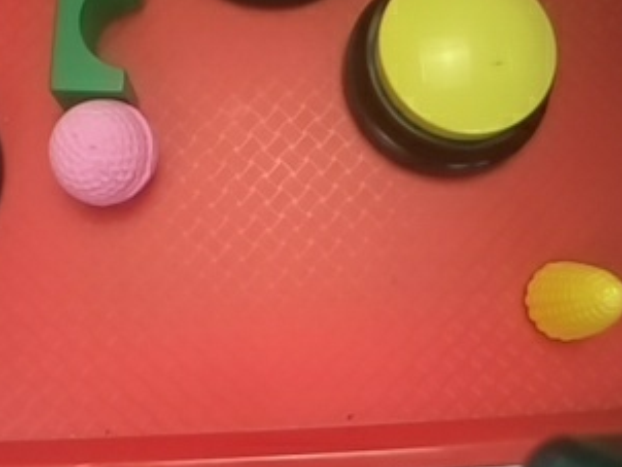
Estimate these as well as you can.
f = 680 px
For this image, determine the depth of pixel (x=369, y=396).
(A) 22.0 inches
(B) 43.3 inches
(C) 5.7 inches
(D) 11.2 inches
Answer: D
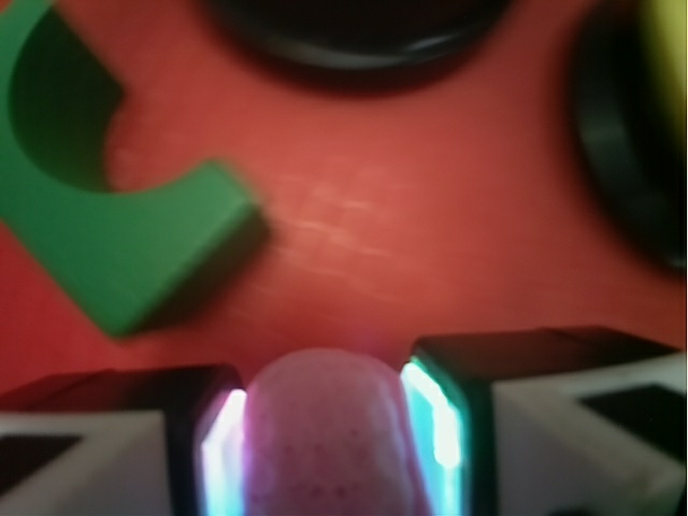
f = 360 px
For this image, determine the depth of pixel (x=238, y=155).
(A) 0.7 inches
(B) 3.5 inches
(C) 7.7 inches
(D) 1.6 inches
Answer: B
